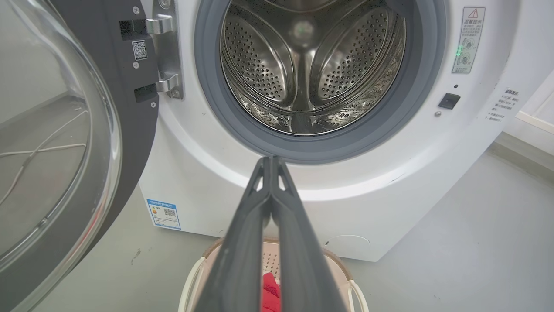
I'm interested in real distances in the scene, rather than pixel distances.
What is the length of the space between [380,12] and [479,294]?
0.846m

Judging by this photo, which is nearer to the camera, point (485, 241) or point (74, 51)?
point (74, 51)

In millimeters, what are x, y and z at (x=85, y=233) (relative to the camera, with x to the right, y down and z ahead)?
(-183, 74, 198)

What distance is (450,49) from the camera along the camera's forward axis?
27.3 centimetres

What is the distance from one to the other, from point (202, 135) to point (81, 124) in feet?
0.634

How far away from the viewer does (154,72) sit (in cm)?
27.5

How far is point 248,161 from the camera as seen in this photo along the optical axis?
1.388ft

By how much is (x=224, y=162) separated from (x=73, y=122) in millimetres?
247

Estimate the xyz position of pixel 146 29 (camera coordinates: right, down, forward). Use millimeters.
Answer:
(-159, -154, 250)

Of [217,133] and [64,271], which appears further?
[217,133]

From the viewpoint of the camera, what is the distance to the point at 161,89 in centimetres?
30.4

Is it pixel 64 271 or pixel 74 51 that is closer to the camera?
pixel 74 51

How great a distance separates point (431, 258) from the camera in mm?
657

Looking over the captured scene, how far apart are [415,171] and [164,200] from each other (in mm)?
526

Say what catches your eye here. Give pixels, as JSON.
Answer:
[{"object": "grey ring", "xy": [320, 149]}]

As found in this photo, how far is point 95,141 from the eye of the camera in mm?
205

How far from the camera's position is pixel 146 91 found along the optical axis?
0.927ft

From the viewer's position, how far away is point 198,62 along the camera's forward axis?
12.21 inches
